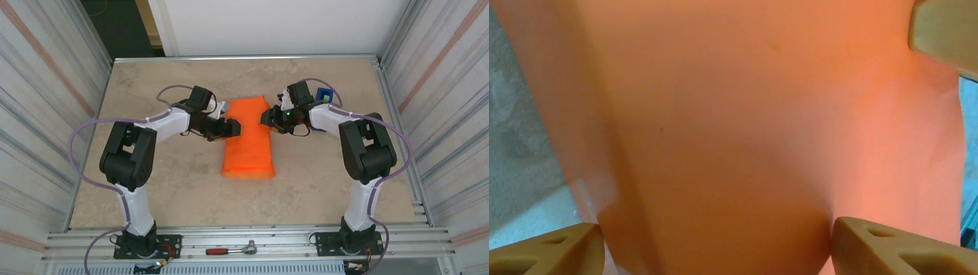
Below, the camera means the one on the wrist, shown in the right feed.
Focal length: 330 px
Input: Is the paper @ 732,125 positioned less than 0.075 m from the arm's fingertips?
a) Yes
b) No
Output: a
